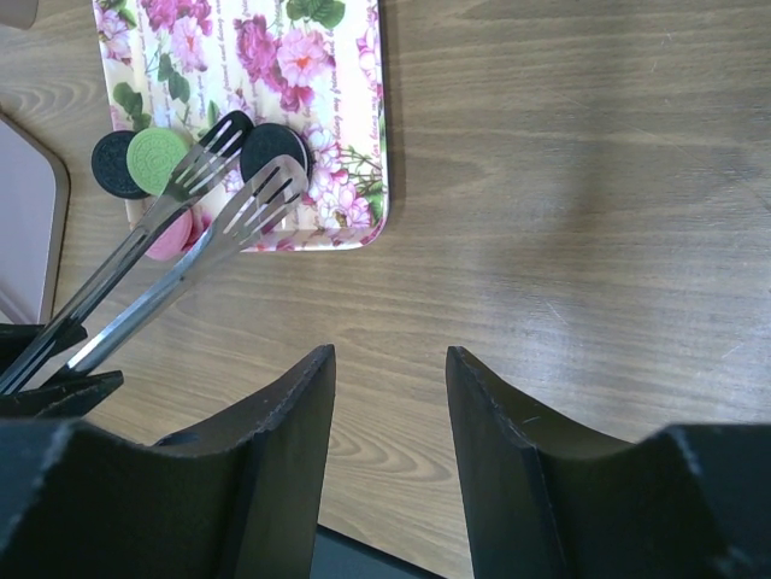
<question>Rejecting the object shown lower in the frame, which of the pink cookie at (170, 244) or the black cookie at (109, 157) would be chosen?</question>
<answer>The black cookie.</answer>
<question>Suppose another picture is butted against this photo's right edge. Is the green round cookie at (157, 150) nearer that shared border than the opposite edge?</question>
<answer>No.</answer>
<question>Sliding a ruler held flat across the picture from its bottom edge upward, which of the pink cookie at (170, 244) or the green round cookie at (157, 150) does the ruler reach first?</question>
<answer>The pink cookie.</answer>
